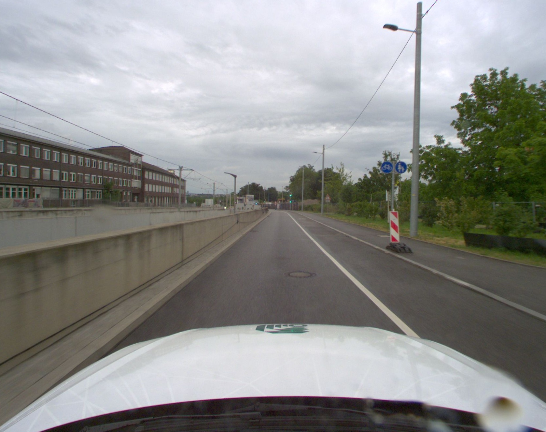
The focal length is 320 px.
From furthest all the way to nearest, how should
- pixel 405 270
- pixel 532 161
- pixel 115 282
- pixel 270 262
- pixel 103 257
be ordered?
pixel 532 161 → pixel 270 262 → pixel 405 270 → pixel 115 282 → pixel 103 257

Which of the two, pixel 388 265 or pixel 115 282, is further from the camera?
pixel 388 265

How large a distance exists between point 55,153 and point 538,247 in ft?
255

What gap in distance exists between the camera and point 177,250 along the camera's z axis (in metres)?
7.08

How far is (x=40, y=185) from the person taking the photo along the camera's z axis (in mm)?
60684

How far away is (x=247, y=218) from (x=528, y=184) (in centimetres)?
2844

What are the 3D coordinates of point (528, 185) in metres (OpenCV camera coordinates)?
(25.17, -2.94, 30.55)

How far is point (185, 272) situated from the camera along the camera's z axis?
659cm

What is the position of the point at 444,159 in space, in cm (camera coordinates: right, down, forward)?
(1893, -614, 3416)

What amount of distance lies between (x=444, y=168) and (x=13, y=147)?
6787 centimetres

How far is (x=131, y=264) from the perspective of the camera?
5.04 meters

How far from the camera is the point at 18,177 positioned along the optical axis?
182 feet

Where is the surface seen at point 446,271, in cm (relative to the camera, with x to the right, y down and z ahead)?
(366, 114, 664)

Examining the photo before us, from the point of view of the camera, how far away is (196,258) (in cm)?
822

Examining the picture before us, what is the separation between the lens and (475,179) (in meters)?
32.7

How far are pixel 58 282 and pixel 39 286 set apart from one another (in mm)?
269

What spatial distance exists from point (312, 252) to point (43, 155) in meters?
70.4

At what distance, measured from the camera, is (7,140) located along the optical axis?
53198 millimetres

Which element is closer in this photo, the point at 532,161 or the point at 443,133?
the point at 532,161

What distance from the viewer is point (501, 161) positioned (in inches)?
617

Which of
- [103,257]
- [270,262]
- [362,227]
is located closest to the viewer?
[103,257]

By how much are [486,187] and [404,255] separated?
98.2 feet

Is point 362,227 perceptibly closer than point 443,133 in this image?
Yes
